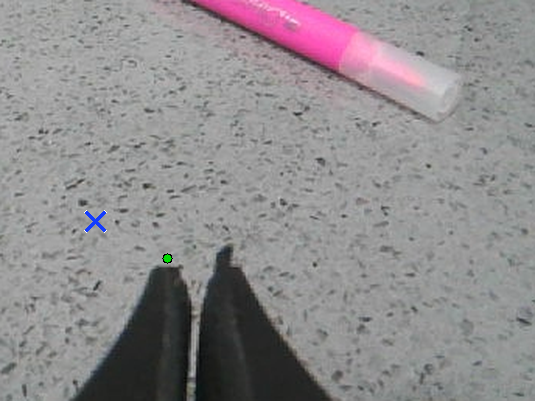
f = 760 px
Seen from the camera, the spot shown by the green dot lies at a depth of 0.18 m.
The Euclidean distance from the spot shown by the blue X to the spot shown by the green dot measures 0.02 m.
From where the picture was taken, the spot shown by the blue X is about 0.19 m away.
